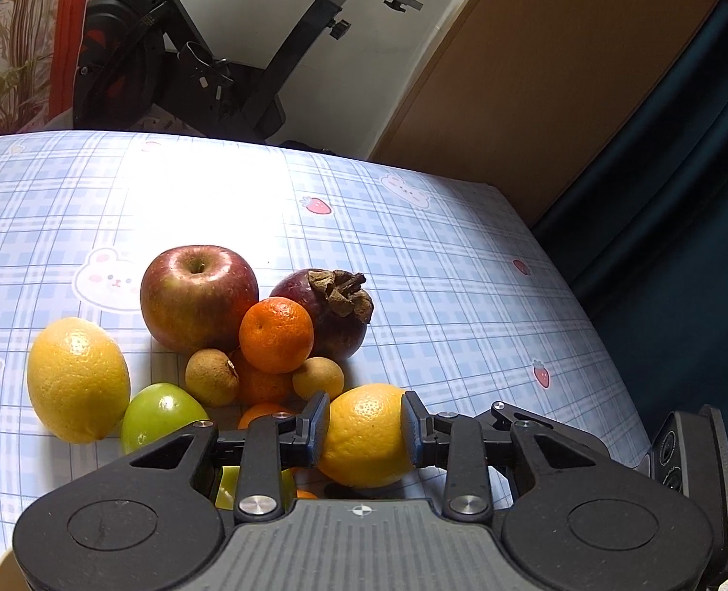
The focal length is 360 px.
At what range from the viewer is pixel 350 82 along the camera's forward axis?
1007 millimetres

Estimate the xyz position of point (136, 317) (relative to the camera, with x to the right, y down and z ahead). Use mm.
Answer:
(-139, 12, 187)

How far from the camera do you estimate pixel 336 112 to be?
1090 millimetres

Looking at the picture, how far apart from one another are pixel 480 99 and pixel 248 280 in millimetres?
470

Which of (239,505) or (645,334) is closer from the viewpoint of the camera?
(239,505)

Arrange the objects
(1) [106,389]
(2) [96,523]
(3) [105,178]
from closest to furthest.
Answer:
(2) [96,523]
(1) [106,389]
(3) [105,178]

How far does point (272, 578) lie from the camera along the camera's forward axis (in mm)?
39

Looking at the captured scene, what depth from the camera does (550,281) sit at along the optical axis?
1.471 feet

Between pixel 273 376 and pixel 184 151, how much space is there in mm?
255

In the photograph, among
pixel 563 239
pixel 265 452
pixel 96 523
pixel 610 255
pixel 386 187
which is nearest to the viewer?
pixel 96 523

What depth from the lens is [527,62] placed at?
40.4 centimetres

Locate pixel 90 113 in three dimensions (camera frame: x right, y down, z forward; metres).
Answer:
(-0.820, -0.569, 0.736)

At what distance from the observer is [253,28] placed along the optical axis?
33.63 inches

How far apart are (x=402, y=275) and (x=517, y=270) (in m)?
0.192

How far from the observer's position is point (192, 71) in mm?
560

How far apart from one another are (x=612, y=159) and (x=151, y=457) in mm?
665

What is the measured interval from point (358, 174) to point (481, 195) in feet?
0.735

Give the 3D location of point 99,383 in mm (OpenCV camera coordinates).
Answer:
(-113, 36, 119)

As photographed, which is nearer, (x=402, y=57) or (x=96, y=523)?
(x=96, y=523)

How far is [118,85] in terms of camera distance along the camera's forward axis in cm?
70.5

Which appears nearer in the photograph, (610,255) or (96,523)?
(96,523)

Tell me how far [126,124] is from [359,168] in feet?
2.943

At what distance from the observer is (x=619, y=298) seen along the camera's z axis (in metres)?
0.462
